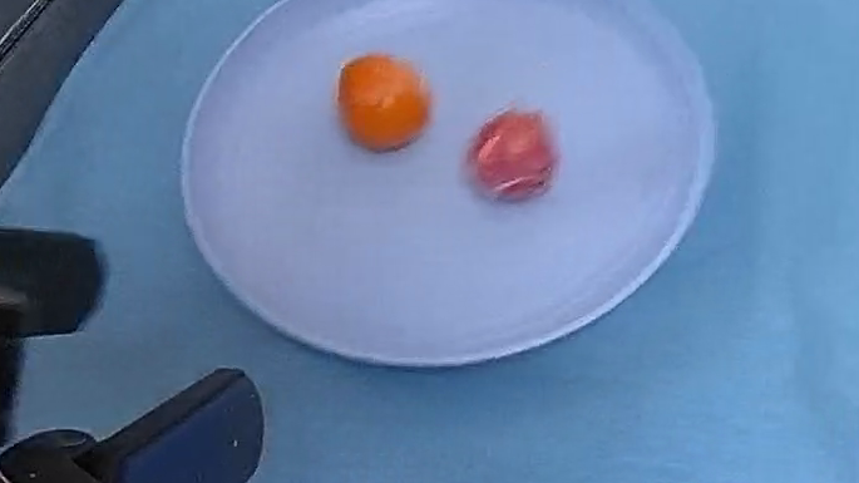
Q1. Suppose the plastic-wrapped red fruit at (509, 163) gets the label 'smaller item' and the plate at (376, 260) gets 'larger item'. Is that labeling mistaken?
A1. no

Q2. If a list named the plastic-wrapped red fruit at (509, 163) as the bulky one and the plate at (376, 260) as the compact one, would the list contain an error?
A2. yes

